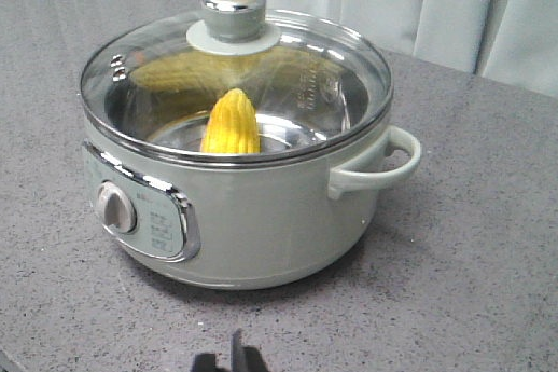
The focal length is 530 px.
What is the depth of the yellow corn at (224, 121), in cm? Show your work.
Actual size: about 4.0 cm
Endpoints: (208, 122), (255, 120)
Size in the image = sqrt((255 - 208)^2 + (122 - 120)^2) = 47 px
Distance from the camera = focal length * actual size / size in the image = 530 * 4.0 / 47 = 45.1 cm
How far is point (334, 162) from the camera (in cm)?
34.3
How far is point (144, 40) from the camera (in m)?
0.459
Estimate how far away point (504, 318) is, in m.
0.404
